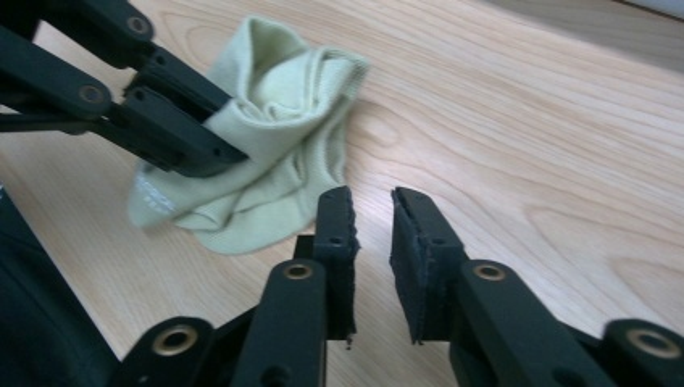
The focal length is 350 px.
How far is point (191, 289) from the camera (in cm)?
13.5
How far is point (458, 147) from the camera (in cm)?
13.5
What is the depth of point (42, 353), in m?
0.20
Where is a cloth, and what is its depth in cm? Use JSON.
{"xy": [291, 83], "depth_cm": 13.0}
